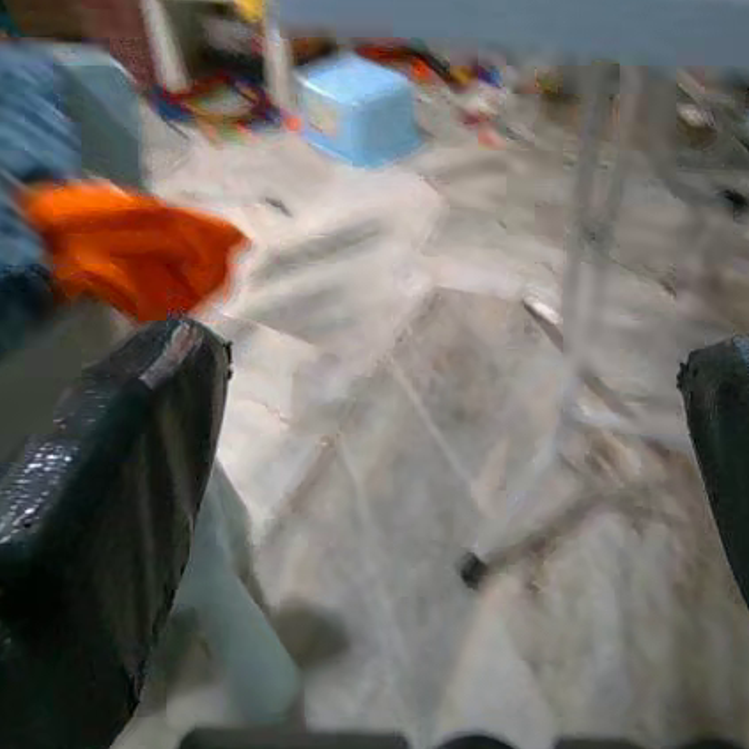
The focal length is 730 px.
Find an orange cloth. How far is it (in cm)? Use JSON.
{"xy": [135, 252], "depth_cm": 44.2}
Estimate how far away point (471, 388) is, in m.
1.191
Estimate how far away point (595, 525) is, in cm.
97.4
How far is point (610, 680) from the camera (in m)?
0.826
